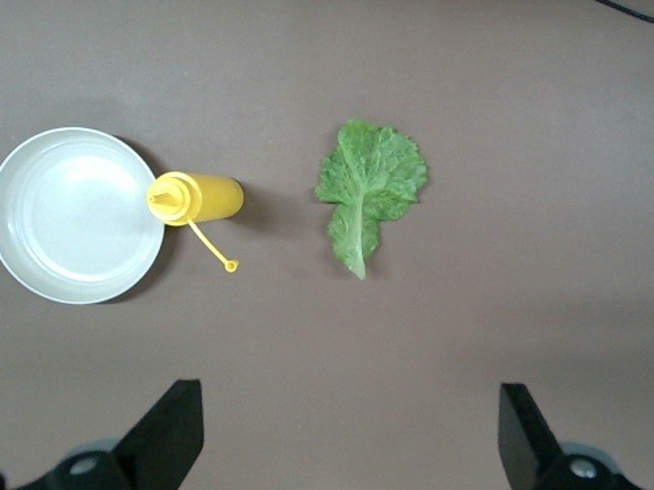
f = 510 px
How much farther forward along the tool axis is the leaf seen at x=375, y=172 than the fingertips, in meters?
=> 0.413
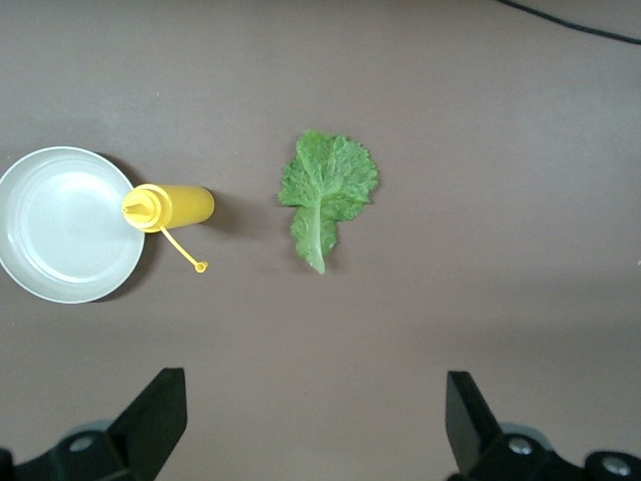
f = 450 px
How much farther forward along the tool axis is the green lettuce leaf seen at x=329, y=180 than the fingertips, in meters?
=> 0.396
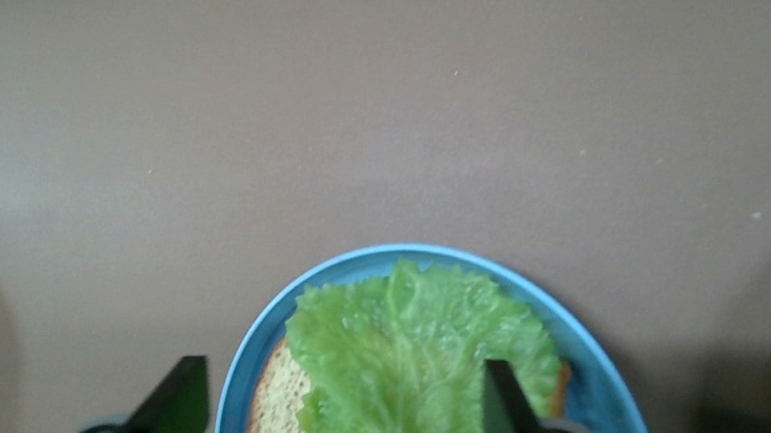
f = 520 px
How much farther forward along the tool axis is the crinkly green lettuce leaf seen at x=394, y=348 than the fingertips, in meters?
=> 0.052
